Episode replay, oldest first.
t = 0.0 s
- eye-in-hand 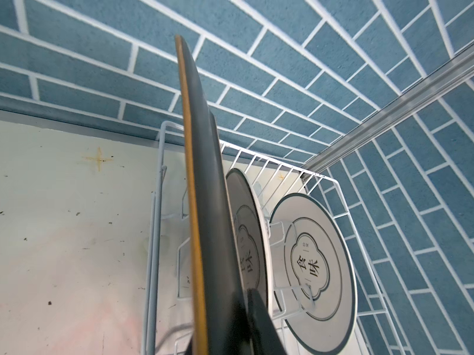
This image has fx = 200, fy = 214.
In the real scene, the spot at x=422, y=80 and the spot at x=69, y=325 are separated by 0.65 m, point to point.
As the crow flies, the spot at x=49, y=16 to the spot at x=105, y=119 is 0.13 m.
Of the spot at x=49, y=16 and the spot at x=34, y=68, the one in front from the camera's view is the spot at x=49, y=16.
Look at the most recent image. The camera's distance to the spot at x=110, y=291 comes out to 0.21 m.
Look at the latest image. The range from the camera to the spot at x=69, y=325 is 0.18 m.
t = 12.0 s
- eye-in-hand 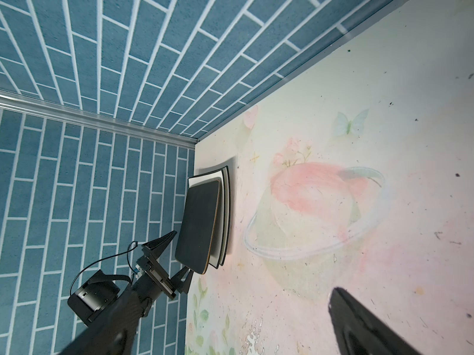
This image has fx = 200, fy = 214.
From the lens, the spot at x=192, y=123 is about 0.64 m away.
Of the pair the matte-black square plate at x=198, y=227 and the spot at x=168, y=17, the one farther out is the matte-black square plate at x=198, y=227.
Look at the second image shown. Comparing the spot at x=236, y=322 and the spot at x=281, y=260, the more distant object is the spot at x=236, y=322.
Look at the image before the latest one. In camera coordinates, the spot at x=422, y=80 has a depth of 0.41 m.
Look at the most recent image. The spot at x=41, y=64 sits 0.39 m from the camera.
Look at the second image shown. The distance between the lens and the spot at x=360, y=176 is 0.26 m.
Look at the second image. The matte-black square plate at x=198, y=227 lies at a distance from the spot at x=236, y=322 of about 0.22 m.
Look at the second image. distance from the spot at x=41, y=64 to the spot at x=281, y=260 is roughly 0.58 m
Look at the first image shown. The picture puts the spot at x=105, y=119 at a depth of 0.30 m.
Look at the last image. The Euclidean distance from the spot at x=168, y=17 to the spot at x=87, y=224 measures 0.54 m.
